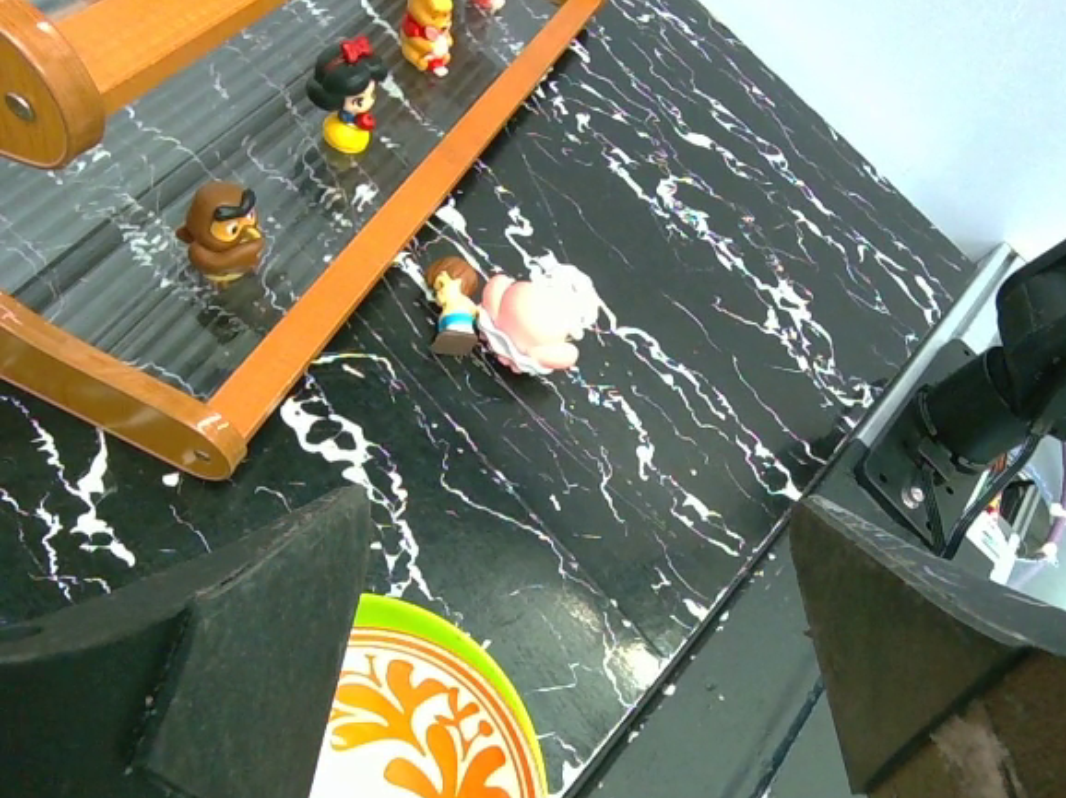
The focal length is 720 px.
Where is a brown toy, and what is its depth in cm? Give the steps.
Position in the image: (218, 229)
Opposite edges: (201, 187), (244, 272)
Apparent size = sqrt((244 - 201)**2 + (272 - 187)**2) = 95 px
True size ~ 3.6 cm
Distance from the camera = focal length * true size / apparent size = 720 * 3.6 / 95 = 27.3 cm
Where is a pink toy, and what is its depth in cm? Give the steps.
Position in the image: (530, 319)
Opposite edges: (537, 283), (539, 375)
Apparent size = sqrt((539 - 537)**2 + (375 - 283)**2) = 92 px
True size ~ 4.6 cm
Distance from the camera = focal length * true size / apparent size = 720 * 4.6 / 92 = 36.0 cm
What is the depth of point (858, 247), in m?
0.579
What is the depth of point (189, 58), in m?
0.190
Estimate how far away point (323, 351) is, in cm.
33.5
